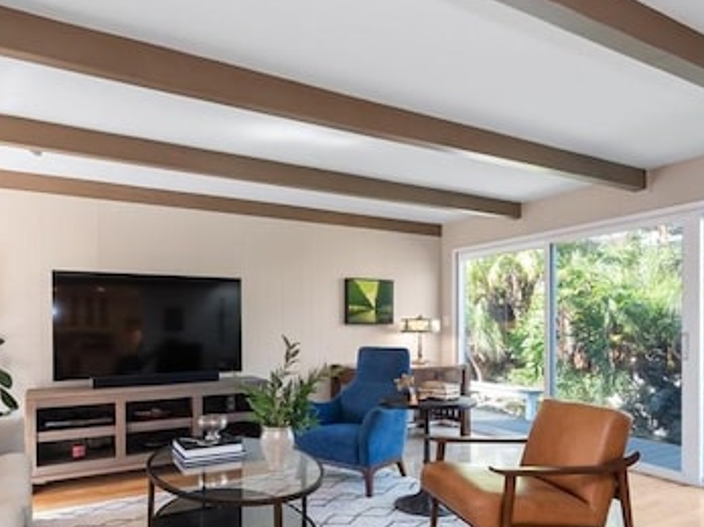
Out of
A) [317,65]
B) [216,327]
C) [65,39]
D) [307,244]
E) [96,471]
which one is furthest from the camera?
[307,244]

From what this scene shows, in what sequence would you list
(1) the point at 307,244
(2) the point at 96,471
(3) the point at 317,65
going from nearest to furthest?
(3) the point at 317,65
(2) the point at 96,471
(1) the point at 307,244

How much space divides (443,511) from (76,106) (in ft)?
10.4

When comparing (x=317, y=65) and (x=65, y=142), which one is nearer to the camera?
(x=317, y=65)

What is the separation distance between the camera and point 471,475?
98.1 inches

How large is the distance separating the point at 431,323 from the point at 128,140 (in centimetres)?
381

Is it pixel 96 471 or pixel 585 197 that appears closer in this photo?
pixel 96 471

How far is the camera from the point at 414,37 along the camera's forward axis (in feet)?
8.07

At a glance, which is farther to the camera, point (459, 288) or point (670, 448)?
point (459, 288)

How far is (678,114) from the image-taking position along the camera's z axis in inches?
133

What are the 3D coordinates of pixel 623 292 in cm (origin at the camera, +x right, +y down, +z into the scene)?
(226, 27, 464)

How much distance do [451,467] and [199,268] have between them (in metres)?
3.16

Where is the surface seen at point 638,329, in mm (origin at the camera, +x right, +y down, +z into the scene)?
(2316, 561, 4478)

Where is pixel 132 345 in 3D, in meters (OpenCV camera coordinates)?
(-1.77, 0.68, 4.29)

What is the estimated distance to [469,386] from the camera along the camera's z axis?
5964 millimetres

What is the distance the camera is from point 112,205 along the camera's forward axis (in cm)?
465

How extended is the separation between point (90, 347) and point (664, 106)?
4.19 m

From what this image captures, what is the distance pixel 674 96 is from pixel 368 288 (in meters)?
3.43

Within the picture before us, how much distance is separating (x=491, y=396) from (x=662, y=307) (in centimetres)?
204

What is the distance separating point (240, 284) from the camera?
4994 millimetres

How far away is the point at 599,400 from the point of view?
15.5ft

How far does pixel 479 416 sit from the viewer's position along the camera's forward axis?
19.4 feet

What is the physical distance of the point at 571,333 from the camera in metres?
5.01
